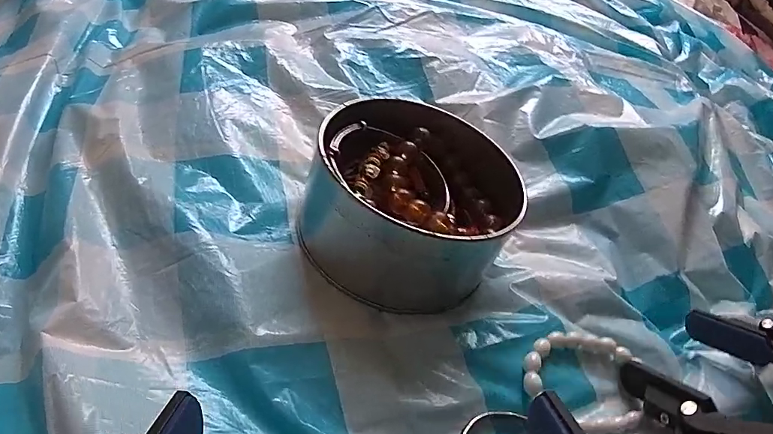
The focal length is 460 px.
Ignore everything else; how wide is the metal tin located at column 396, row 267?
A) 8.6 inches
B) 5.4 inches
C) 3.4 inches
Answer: C)
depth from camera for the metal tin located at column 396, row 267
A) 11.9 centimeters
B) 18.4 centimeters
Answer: B)
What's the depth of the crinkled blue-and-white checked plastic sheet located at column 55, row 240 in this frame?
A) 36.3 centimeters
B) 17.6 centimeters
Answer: B)
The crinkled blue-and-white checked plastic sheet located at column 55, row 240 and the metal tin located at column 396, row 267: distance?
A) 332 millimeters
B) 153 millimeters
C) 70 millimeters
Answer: B)
